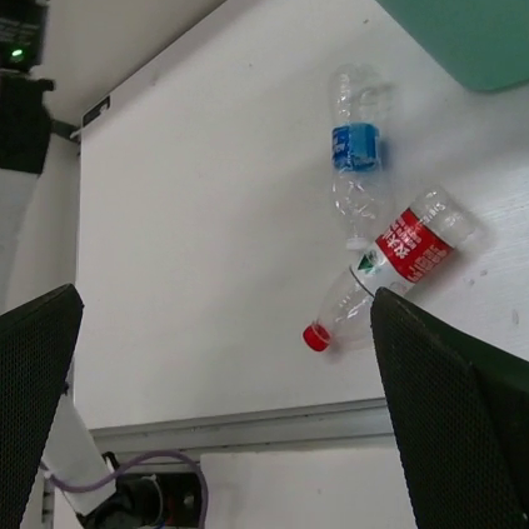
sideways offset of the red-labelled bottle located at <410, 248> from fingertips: Right: 170 millimeters
